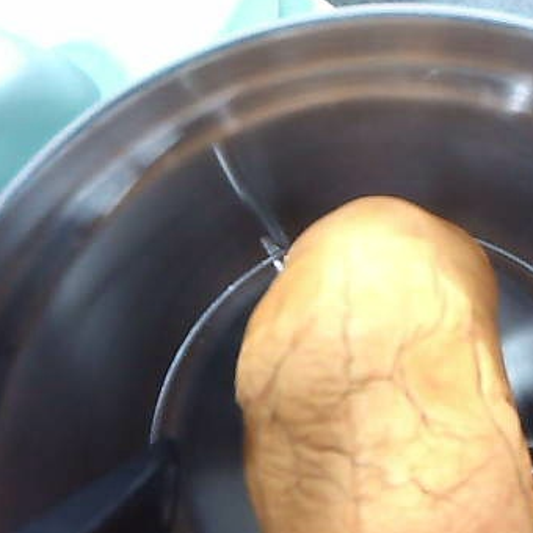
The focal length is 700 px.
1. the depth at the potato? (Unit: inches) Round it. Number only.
4
